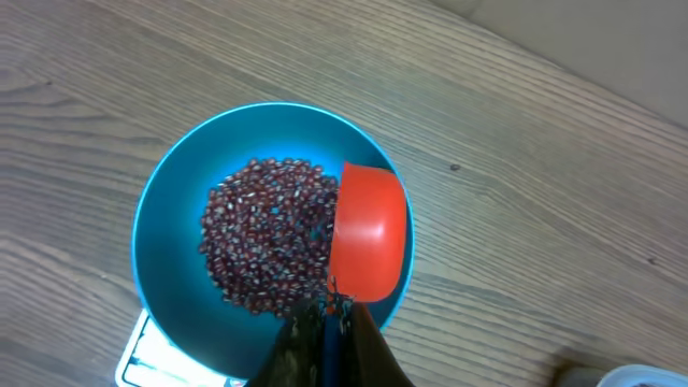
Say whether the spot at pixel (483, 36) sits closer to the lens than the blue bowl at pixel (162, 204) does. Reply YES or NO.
NO
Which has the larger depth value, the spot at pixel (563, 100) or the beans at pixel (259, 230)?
the spot at pixel (563, 100)
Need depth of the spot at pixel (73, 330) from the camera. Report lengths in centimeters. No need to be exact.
27 centimeters
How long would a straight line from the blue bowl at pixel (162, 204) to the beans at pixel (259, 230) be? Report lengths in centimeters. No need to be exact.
7 centimeters
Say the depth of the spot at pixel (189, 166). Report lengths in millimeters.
228 millimeters
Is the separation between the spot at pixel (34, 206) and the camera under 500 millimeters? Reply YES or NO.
YES
